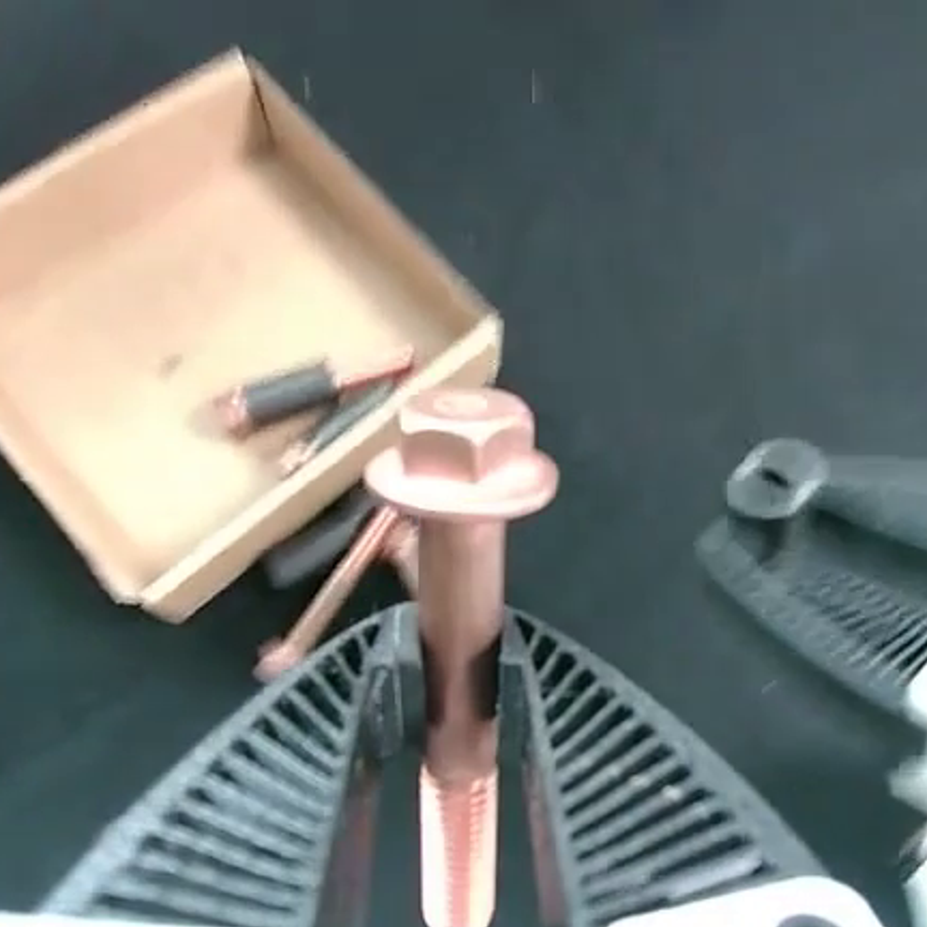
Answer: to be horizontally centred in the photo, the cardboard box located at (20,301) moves right.
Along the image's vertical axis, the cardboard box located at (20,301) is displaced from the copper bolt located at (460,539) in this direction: up.
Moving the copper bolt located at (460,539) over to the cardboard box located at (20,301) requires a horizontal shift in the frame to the left.
